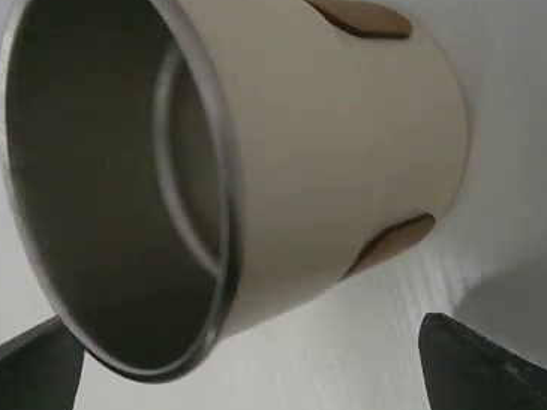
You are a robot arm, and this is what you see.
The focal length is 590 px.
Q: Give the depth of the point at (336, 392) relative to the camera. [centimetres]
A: 18.3 centimeters
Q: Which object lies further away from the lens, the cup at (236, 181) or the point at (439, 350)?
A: the point at (439, 350)
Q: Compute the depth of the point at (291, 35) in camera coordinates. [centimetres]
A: 10.3 centimeters
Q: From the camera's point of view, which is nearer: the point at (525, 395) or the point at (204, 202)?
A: the point at (525, 395)
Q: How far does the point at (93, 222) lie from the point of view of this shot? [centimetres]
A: 13.9 centimeters
